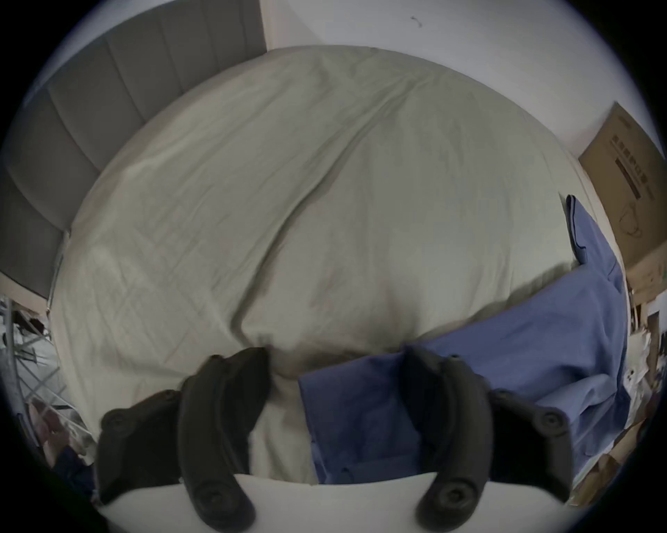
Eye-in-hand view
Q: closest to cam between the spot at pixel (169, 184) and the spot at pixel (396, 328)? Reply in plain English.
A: Weighing the spot at pixel (169, 184) against the spot at pixel (396, 328) for camera distance, the nearer is the spot at pixel (396, 328).
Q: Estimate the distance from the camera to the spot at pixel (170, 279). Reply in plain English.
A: The camera sees the spot at pixel (170, 279) at a depth of 11.4 centimeters.
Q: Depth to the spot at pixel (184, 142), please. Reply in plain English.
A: The z-distance from the camera to the spot at pixel (184, 142) is 18.7 centimeters.
